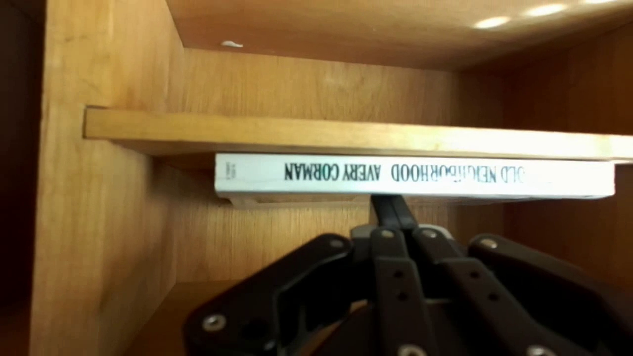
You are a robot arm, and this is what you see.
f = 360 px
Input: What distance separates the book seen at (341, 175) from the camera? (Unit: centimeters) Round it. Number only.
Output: 14
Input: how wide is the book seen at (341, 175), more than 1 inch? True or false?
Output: False.
